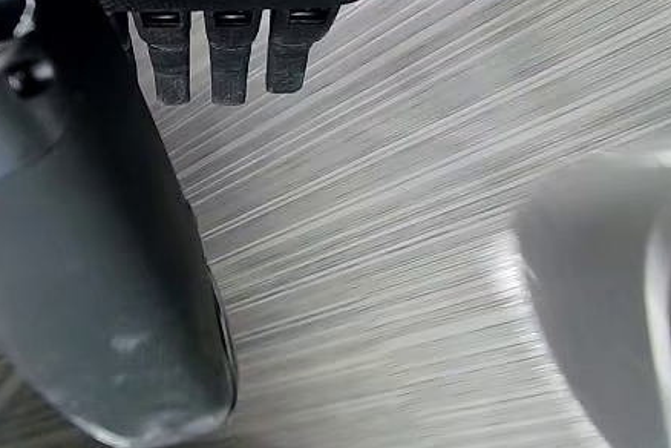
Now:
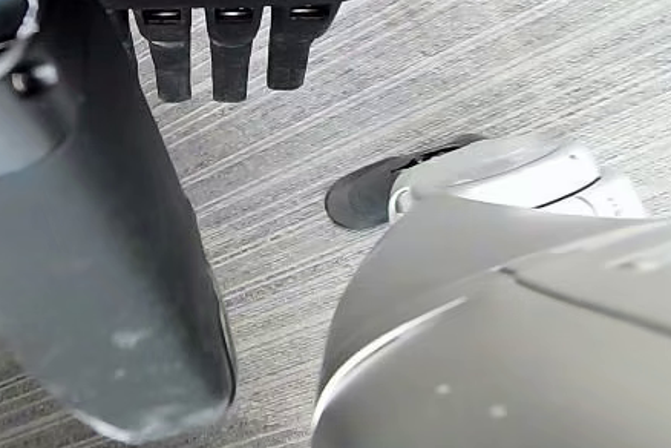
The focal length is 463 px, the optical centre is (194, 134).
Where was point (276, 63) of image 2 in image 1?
on the gripper
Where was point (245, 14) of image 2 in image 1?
on the gripper
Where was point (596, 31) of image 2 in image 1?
[647, 83]
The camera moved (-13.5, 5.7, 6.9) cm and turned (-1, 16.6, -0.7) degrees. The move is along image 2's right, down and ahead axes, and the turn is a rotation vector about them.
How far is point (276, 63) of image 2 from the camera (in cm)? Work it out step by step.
In image 1: it moves with the camera, so can't triangulate
Depth ≈ 16.1 cm
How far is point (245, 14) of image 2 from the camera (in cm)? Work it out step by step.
In image 1: it moves with the camera, so can't triangulate
Depth ≈ 13.0 cm
